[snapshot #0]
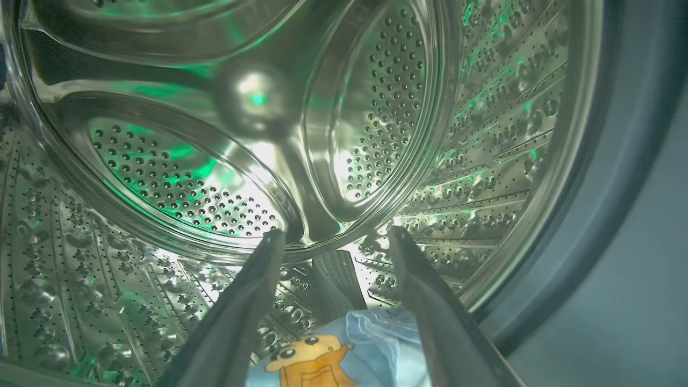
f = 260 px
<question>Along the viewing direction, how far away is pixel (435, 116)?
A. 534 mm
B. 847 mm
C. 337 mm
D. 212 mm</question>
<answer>C. 337 mm</answer>
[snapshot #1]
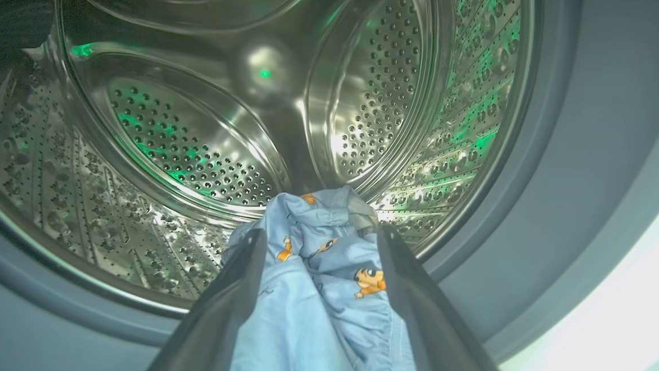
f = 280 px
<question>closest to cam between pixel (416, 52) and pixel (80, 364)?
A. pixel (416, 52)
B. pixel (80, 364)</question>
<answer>B. pixel (80, 364)</answer>
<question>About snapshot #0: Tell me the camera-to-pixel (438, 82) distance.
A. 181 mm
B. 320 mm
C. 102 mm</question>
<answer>B. 320 mm</answer>
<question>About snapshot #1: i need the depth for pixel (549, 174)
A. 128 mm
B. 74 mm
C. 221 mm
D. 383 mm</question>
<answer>A. 128 mm</answer>
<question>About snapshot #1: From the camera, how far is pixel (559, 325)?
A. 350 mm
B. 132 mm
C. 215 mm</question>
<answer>B. 132 mm</answer>
